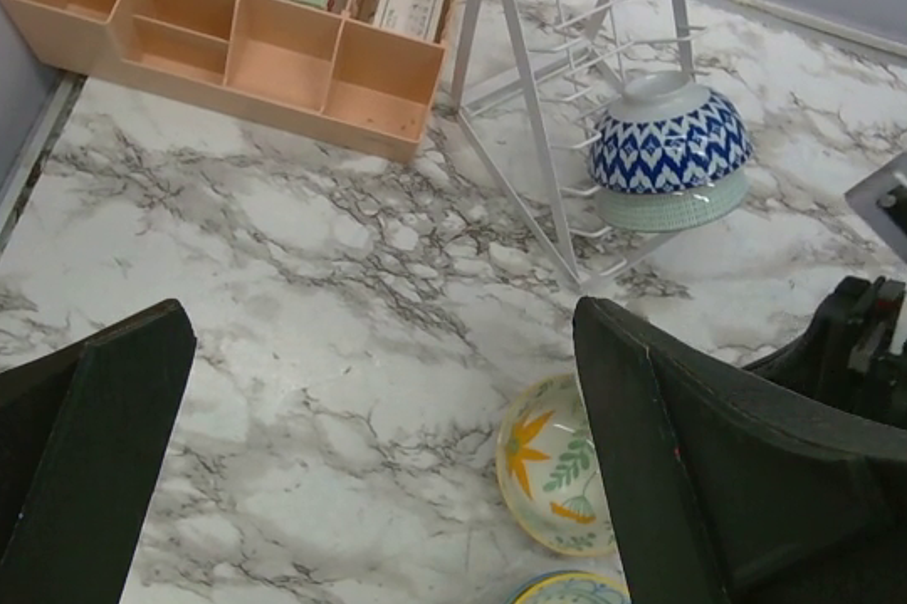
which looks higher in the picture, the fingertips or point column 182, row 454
The fingertips
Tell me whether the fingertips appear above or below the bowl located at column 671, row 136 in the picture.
Below
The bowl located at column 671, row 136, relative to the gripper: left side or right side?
Right
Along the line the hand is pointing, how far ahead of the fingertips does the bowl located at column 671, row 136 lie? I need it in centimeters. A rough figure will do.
25 cm
